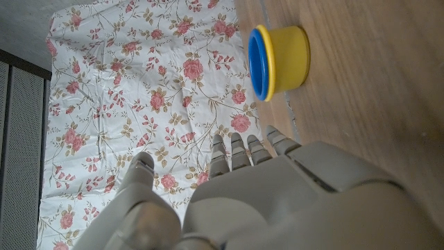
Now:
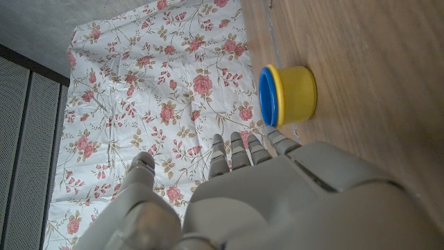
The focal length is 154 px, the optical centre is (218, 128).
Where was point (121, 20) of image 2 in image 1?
[103, 4]
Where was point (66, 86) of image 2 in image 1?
[49, 79]
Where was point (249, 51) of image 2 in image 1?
[240, 32]
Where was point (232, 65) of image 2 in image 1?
[223, 47]
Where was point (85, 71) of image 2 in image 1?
[68, 60]
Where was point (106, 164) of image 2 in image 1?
[97, 157]
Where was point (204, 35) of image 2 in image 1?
[192, 16]
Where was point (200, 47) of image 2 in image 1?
[188, 30]
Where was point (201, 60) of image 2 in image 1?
[190, 43]
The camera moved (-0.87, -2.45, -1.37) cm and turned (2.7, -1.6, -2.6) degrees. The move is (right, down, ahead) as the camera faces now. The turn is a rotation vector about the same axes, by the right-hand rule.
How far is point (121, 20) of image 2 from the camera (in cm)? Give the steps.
In image 1: (103, 4)
Lens distortion: small, but non-square pixels can throw off triangulation
Depth ≈ 80.9 cm
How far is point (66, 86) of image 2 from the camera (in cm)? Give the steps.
In image 1: (49, 79)
Lens distortion: small
Corrected for the turn = (49, 79) rotated by (-2.7, 1.6, 2.6) degrees = (63, 81)
Parallax in y = 81 - 86 = -5 px, too small to triangulate
Depth ≈ 139.9 cm
